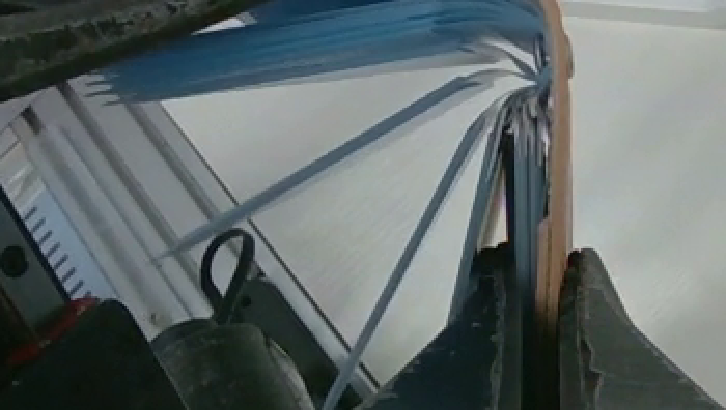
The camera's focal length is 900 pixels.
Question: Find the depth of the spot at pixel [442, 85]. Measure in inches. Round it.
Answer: 20 in

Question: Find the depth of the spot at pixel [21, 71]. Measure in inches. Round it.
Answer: 5 in

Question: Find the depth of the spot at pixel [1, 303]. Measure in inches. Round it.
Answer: 7 in

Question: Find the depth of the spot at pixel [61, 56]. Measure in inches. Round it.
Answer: 5 in

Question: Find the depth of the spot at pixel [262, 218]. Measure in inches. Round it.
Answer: 22 in

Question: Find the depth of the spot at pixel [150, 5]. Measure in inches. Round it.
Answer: 5 in

